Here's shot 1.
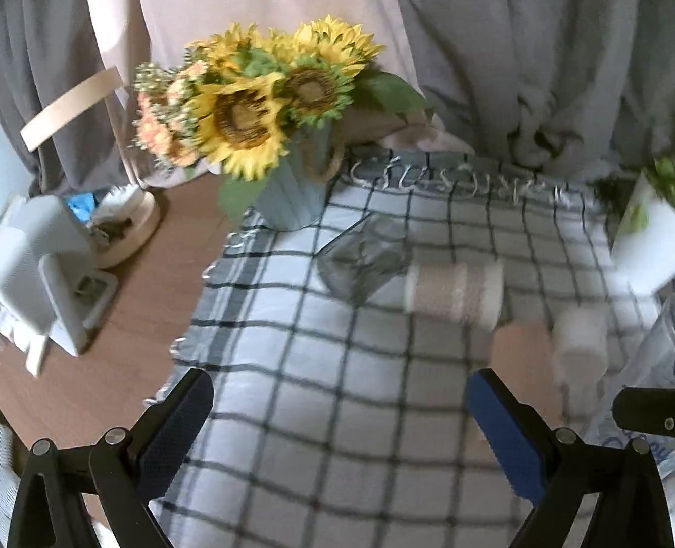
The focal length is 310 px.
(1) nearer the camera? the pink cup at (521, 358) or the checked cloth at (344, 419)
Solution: pink cup
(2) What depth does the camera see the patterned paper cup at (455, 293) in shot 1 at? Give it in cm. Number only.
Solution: 27.4
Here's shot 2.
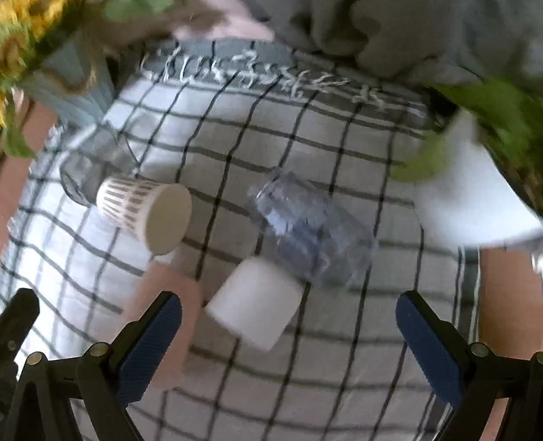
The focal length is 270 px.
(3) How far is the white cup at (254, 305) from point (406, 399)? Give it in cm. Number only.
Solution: 20.6
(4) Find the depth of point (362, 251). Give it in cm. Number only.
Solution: 20.7
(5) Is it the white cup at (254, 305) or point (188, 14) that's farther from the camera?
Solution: point (188, 14)
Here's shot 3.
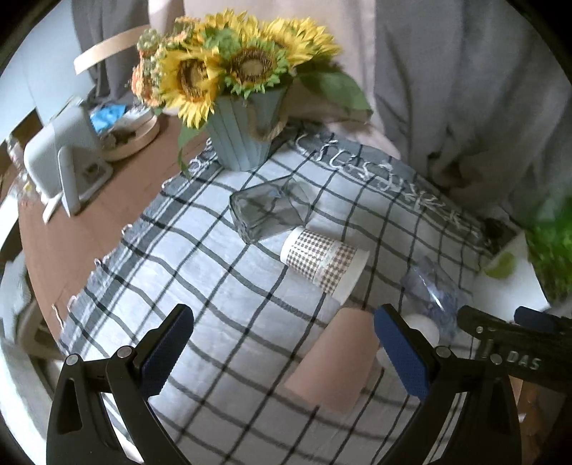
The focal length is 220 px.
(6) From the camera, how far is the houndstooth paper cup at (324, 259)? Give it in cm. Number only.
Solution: 23.5
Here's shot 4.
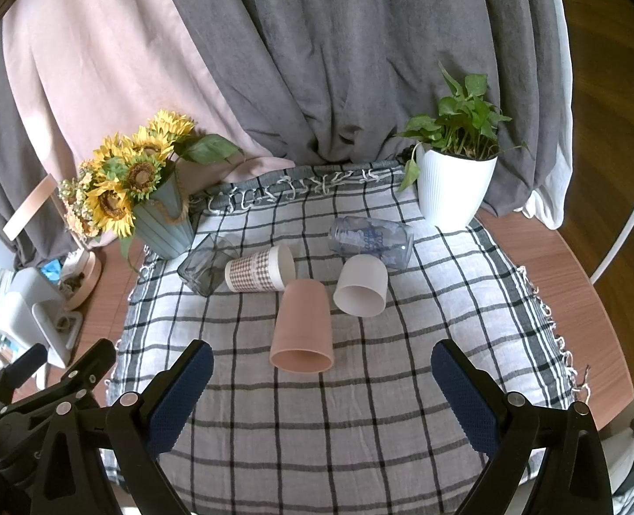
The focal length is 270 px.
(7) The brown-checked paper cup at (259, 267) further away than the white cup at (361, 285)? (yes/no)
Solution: Yes
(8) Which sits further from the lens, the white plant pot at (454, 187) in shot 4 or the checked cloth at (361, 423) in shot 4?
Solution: white plant pot
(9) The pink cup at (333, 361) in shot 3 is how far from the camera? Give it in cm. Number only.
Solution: 17.7
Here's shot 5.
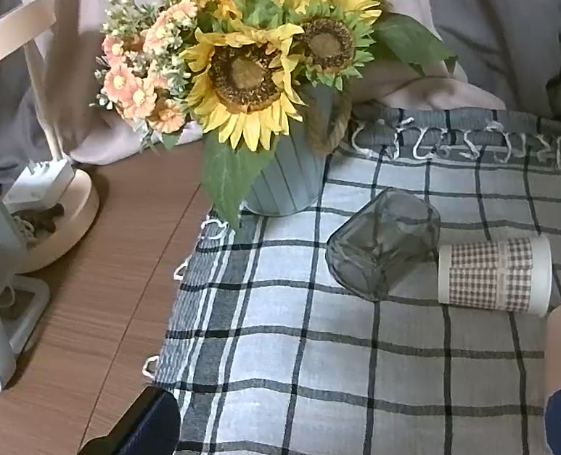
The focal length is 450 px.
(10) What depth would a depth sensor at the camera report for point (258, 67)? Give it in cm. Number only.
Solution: 30.3
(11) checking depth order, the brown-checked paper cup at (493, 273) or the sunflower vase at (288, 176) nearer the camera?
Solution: brown-checked paper cup
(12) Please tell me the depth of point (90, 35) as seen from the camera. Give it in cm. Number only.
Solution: 57.8
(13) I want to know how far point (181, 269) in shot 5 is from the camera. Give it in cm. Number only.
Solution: 45.5
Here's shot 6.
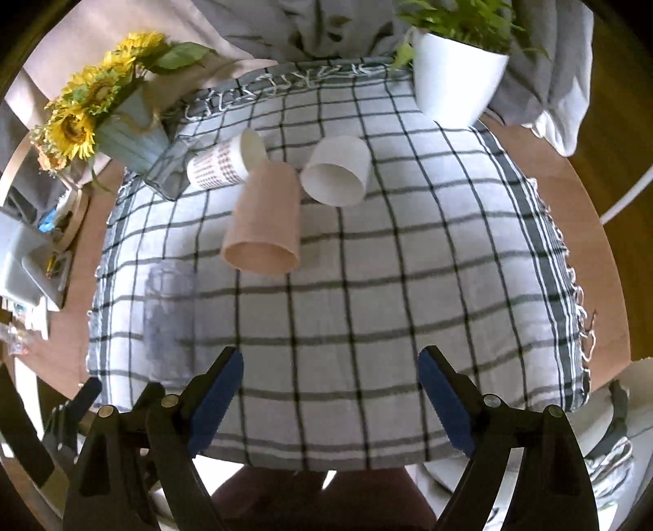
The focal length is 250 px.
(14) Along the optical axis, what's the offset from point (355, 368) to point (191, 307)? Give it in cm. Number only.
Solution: 3.7
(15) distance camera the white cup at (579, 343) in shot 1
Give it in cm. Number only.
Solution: 21.6
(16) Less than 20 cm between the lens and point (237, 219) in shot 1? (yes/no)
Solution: No
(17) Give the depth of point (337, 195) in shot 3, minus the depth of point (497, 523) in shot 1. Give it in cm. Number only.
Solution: 18.7
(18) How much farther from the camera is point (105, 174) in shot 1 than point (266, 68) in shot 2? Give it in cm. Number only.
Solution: 25.8
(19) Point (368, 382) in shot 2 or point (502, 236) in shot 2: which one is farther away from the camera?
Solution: point (368, 382) in shot 2
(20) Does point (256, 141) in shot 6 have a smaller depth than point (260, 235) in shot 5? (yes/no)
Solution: Yes
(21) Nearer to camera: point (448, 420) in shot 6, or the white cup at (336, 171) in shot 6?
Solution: point (448, 420) in shot 6
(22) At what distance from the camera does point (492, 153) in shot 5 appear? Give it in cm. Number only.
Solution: 50.8
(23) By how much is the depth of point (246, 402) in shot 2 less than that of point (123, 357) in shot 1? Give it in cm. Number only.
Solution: 9.1
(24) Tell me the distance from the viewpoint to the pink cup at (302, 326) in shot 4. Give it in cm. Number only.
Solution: 29.1
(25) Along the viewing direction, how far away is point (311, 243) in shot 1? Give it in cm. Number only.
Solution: 40.5
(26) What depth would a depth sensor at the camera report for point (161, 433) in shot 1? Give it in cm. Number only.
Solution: 6.8
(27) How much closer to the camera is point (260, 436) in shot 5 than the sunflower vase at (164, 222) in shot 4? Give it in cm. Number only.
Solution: 12.5
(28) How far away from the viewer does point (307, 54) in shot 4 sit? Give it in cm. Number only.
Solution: 36.9
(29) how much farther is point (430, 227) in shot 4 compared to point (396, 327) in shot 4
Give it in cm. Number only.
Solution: 11.2
